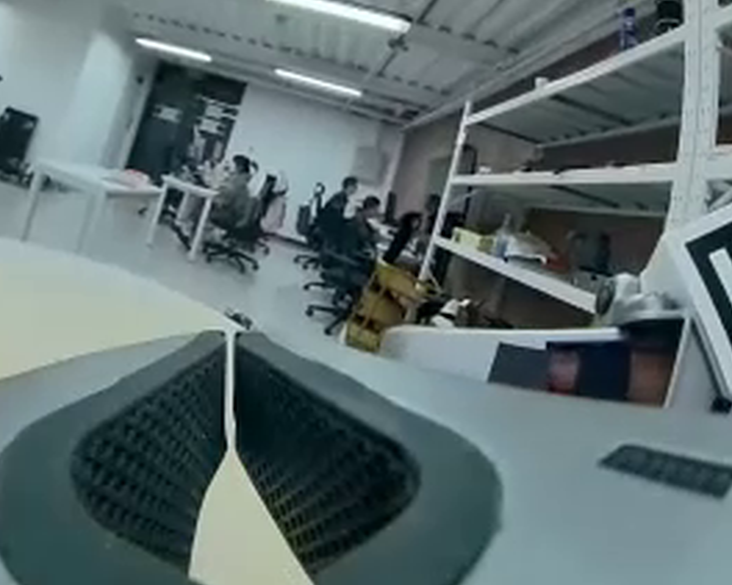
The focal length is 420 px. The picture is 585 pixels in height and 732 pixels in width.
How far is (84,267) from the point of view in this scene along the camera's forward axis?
937 mm

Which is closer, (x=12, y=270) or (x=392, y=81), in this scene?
(x=12, y=270)

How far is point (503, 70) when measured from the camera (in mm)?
3938

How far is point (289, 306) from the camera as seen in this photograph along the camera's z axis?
13.123ft

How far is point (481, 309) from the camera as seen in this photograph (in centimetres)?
250.4

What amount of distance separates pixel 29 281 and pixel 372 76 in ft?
15.38

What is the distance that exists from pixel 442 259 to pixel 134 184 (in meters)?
2.67

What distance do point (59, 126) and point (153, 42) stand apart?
5.028 feet

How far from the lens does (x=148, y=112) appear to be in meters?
4.16

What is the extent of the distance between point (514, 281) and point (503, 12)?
2.18 metres

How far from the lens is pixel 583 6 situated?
2.72 meters

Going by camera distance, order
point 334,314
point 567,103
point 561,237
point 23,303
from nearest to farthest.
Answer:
point 23,303 → point 567,103 → point 561,237 → point 334,314

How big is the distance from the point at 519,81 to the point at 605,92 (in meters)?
2.17

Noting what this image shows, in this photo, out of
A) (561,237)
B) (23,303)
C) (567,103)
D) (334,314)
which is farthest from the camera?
(334,314)

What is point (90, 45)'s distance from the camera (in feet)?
11.14

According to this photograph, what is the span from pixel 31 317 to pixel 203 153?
14.112ft

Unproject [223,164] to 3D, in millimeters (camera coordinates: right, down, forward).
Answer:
(-1521, -1337, 4246)

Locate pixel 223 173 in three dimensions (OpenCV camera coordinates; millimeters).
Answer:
(-1504, -1230, 4217)

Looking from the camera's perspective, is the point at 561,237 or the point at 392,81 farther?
the point at 392,81

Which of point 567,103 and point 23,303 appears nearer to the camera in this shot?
point 23,303

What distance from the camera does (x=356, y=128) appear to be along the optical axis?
4.83 m

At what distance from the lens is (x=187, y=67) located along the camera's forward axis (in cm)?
410.5

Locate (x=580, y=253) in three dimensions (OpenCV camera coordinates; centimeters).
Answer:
(85.1, -10.9, 171.3)
